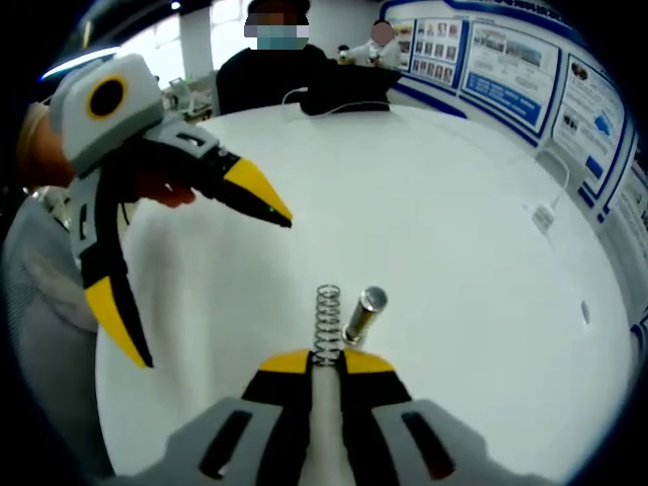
> What depth does the camera see the short metal pin at (inches)? No need to be exact. If something is missing from the image, reply 'skip'.
4
> How far is the table near (x=294, y=172) from me, looking through this camera (inches)? No need to be exact. If something is missing from the image, reply 'skip'.
10
> Please report the distance between the lens and the small coiled spring. (in inches) No need to be exact. If something is missing from the image, reply 'skip'.
5
